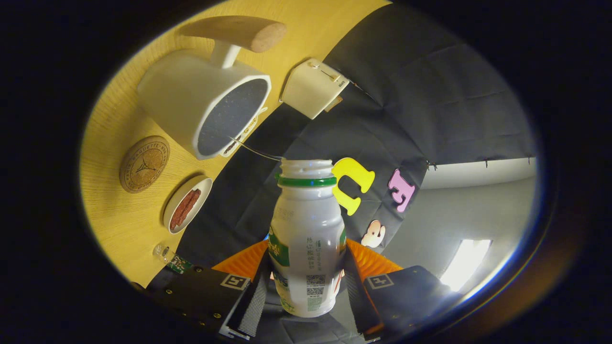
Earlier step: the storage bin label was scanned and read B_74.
(1) Can you tell how far the white bottle at (306, 230) is from the camera?
Solution: Around 0.092 metres.
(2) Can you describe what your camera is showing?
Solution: A white bottle with a green ring at its neck is between my orange gripper fingers, with a wooden table holding a white wooden-handled vessel and a small dish on one side, and a dark cloth with colourful letter shapes beyond.
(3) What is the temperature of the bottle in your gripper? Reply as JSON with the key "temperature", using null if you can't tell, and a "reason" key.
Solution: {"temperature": null, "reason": "A photo can't show how warm or cold the bottle is."}
(4) What distance is the point at (314, 88) from the camera at?
Solution: Depth: 0.372 metres.
(5) Are the camera and the small white dish at (187, 209) more than 0.13 metres apart?
Solution: yep
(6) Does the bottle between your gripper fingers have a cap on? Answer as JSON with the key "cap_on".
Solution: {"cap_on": false}
(7) Find which of the point at (191, 100) and the spot at (399, 99) lies farther from the camera.
Solution: The spot at (399, 99) is farther.
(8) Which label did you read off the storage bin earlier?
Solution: It read B_74.
